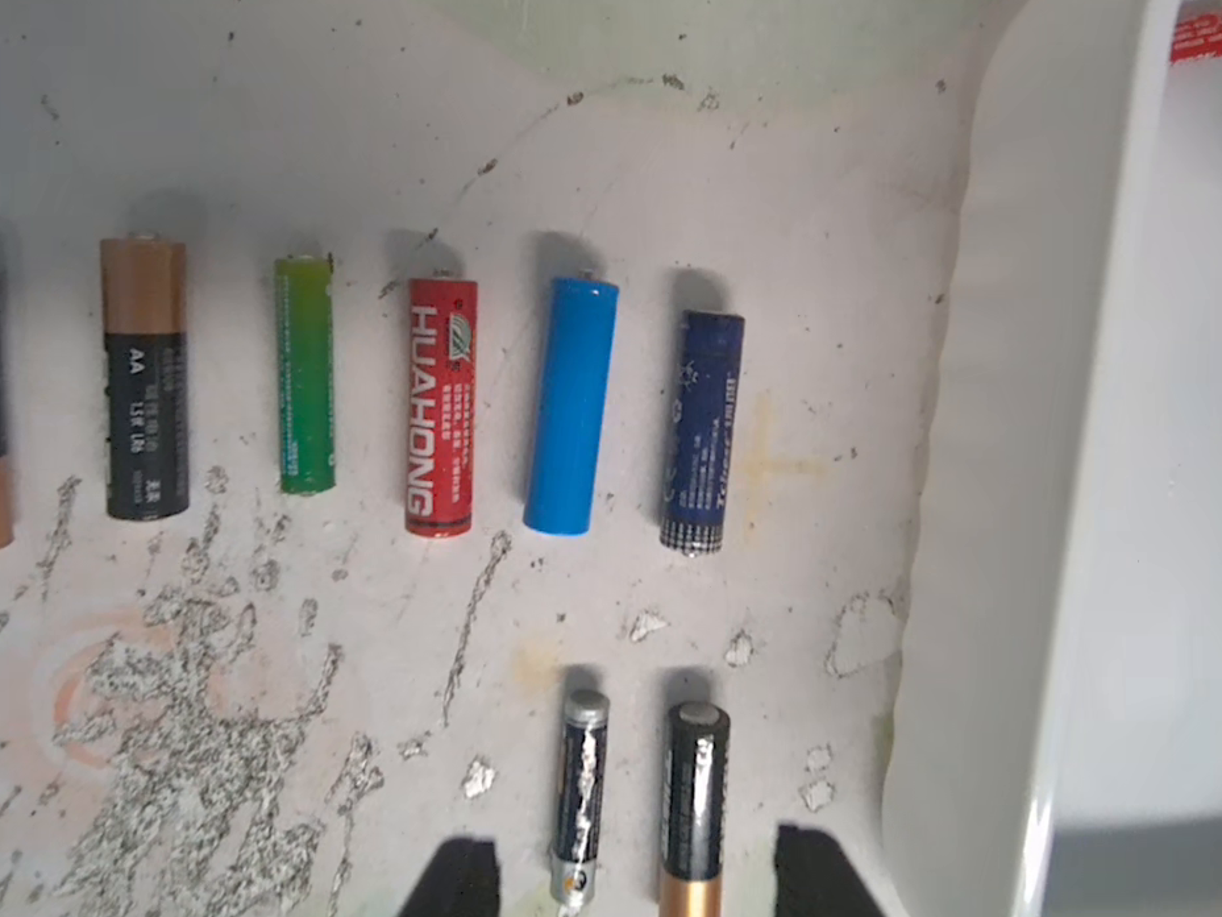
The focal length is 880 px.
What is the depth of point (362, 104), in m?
0.17
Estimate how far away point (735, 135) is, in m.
0.19
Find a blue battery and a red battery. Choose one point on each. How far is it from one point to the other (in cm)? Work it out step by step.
Blue battery: pixel (578, 302), depth ≈ 17.5 cm
Red battery: pixel (439, 297), depth ≈ 16.8 cm
Difference across the image ≈ 2.6 cm
Depth difference = 17.5 − 16.8 = 0.7 cm
Straight-line distance = √(difference across the image² + depth difference²) = √(2.6² + 0.7²) = 2.7 cm
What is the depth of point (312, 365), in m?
0.17
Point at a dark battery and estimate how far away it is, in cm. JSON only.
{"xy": [140, 264], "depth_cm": 15.8}
